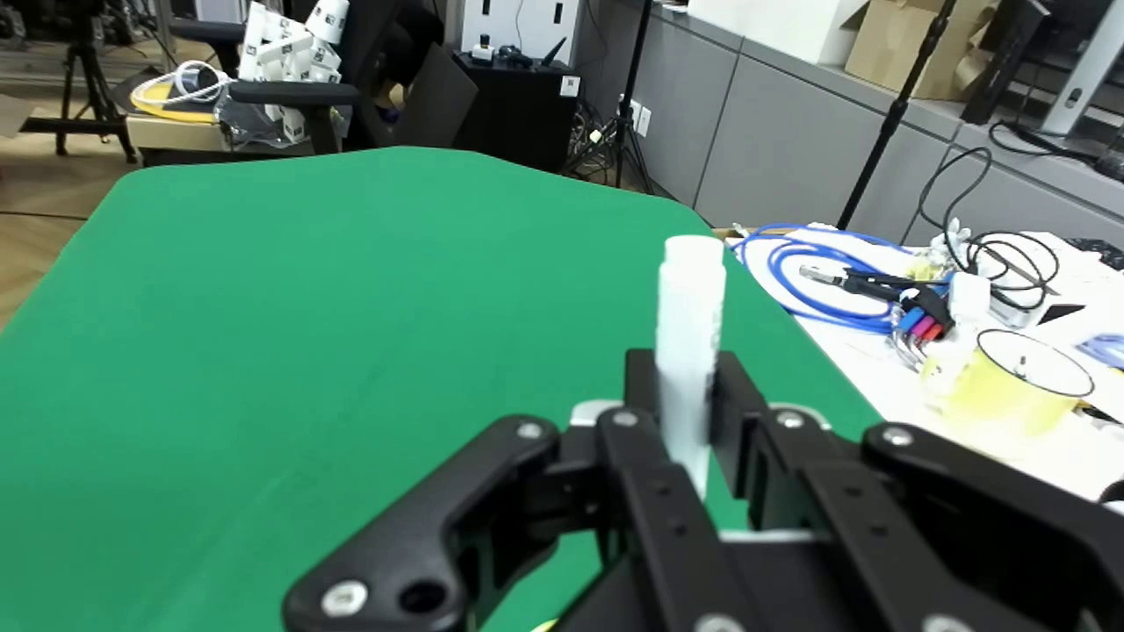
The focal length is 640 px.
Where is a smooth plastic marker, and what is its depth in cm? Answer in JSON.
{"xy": [692, 273], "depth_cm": 14.6}
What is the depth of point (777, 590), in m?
0.086
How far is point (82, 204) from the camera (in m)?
2.218
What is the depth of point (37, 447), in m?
0.395
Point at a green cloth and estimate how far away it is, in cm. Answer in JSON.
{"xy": [294, 314], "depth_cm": 55.0}
